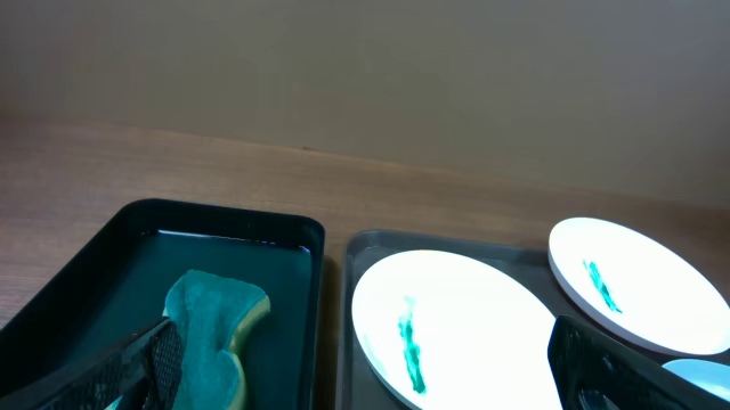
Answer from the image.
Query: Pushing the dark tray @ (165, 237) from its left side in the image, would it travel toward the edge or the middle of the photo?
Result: the middle
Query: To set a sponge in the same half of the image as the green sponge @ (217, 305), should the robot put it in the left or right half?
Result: left
